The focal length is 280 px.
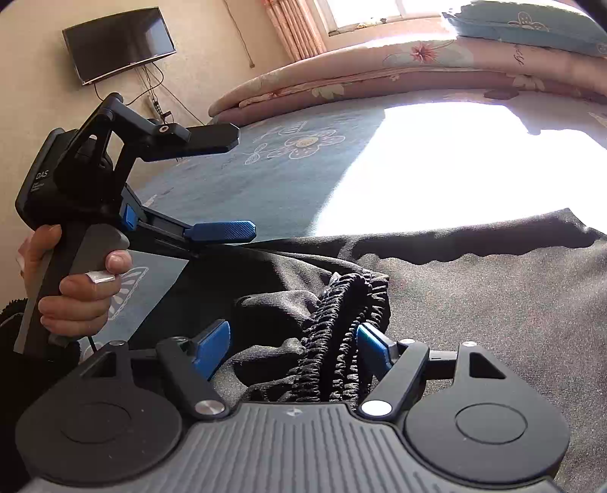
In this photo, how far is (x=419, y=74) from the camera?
0.70 metres

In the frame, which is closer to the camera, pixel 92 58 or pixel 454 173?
pixel 454 173

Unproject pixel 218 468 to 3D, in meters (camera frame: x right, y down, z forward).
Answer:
(-0.013, 0.037, 0.039)

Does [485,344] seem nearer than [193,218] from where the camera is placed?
Yes

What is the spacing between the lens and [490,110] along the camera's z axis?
0.44 meters

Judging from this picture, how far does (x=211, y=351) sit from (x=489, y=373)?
9.9 cm

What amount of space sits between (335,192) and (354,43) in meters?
2.41

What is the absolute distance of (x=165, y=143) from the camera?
0.13 meters

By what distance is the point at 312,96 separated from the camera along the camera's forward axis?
3.093 feet

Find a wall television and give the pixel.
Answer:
(117, 41)

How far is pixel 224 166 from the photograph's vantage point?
2.165ft

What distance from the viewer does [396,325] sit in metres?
0.17

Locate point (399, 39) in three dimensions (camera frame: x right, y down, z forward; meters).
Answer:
(0.359, -0.754, 0.694)

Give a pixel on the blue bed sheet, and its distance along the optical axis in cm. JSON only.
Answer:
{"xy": [265, 181], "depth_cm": 46.9}

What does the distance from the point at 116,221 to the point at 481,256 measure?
10.86 inches

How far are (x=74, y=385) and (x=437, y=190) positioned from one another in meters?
0.33

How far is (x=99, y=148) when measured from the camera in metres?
0.12

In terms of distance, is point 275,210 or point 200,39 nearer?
point 275,210

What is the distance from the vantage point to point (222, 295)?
0.841 feet
